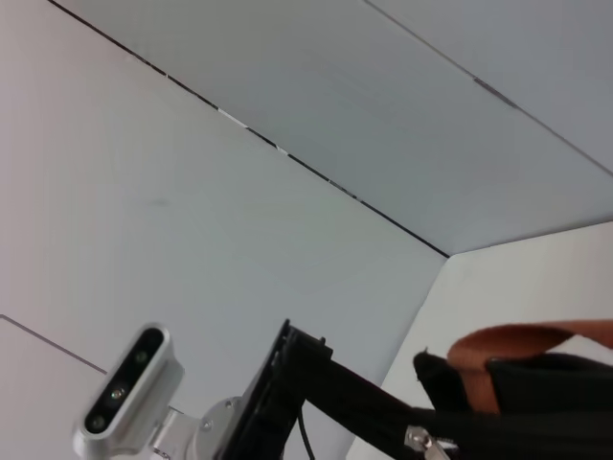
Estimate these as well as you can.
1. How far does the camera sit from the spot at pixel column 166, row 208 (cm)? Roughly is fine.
~84 centimeters.
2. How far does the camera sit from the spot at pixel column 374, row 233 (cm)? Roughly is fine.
~91 centimeters.
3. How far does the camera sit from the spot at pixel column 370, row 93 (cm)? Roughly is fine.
~63 centimeters.
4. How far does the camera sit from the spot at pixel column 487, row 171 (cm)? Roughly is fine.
~64 centimeters.
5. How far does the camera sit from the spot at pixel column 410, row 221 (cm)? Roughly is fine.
~88 centimeters.
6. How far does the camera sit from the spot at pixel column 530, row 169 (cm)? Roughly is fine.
~60 centimeters.
